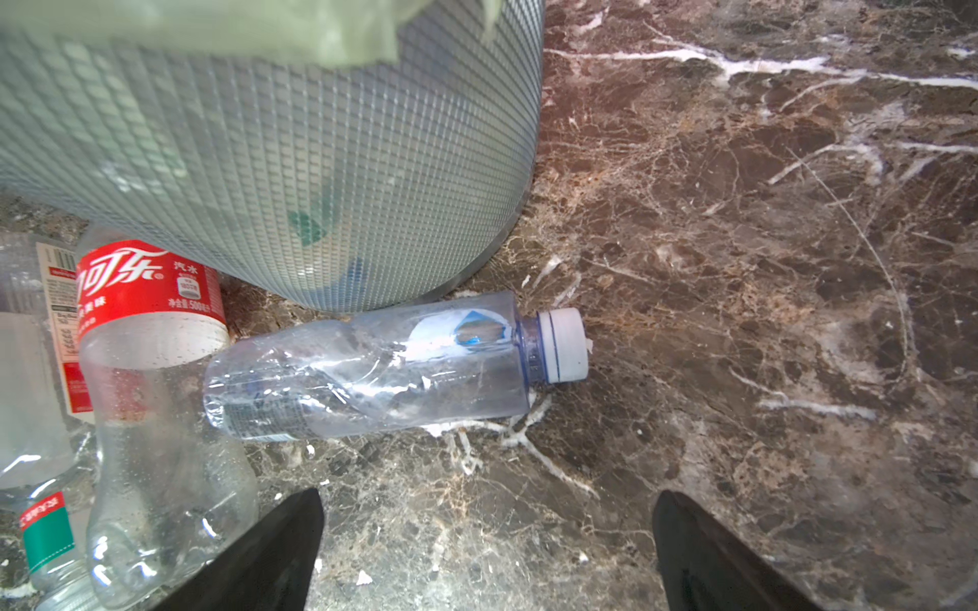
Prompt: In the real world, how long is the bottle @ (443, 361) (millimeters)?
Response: 182mm.

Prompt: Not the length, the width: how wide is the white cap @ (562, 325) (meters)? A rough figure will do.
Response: 0.02m.

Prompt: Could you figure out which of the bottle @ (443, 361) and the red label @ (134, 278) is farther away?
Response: The red label.

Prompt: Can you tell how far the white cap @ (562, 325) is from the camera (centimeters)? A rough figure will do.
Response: 15cm.

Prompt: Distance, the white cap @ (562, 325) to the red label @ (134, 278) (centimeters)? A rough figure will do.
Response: 22cm.

